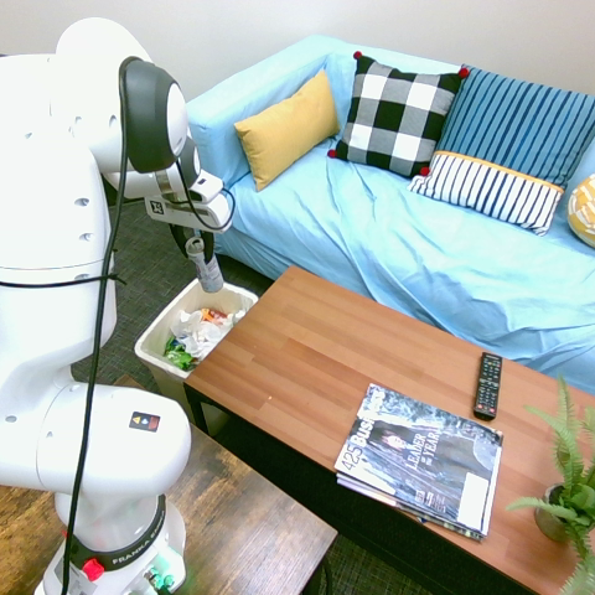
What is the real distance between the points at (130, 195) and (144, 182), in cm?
4.0
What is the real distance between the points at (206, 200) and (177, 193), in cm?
6.0
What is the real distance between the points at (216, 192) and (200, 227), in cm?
10.0
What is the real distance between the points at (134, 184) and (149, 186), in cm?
2.5
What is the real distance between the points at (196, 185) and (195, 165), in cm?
10.0
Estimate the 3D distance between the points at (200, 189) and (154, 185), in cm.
11.9
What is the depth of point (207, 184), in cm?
96.9
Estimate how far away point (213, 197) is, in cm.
98.1
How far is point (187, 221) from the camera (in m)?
1.042
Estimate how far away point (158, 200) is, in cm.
104.7
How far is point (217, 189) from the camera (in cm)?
97.9
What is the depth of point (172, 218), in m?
1.059
